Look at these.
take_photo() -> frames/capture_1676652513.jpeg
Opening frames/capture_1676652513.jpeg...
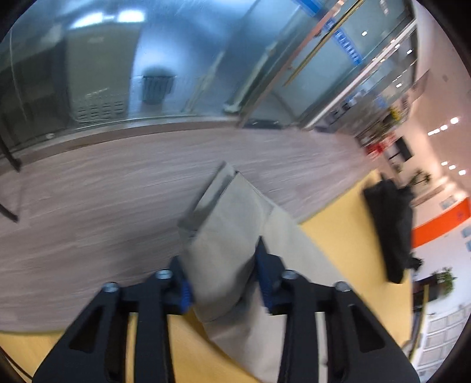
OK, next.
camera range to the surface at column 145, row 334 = 44 mm.
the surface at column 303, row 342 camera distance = 41 mm.
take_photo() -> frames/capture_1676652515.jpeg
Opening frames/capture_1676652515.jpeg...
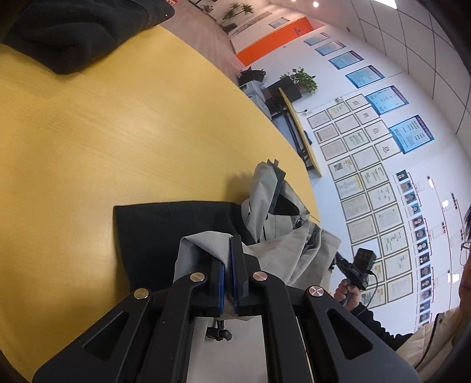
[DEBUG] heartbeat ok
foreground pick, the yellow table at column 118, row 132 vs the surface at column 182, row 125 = The yellow table at column 118, row 132.
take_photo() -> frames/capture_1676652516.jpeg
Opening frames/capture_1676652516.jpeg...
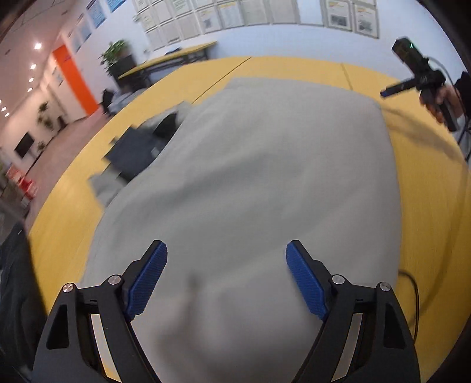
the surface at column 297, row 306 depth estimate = 119 mm.
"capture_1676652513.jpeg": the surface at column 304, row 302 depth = 58 mm.
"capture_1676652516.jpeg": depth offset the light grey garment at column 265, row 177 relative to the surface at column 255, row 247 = 45 mm.
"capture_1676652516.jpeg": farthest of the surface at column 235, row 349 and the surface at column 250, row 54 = The surface at column 250, row 54.
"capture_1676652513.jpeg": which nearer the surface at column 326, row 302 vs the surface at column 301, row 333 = The surface at column 301, row 333.
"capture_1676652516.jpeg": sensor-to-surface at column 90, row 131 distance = 2648 mm.
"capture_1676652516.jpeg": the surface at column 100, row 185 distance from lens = 213 mm.
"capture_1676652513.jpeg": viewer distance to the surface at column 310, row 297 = 60 mm.
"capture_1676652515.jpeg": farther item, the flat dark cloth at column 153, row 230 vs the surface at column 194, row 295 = The flat dark cloth at column 153, row 230.
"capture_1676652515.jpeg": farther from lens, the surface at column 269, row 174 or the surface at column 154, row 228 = The surface at column 269, row 174.
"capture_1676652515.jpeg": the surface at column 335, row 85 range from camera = 2032 mm.
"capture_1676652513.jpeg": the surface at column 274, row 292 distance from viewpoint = 73 mm.
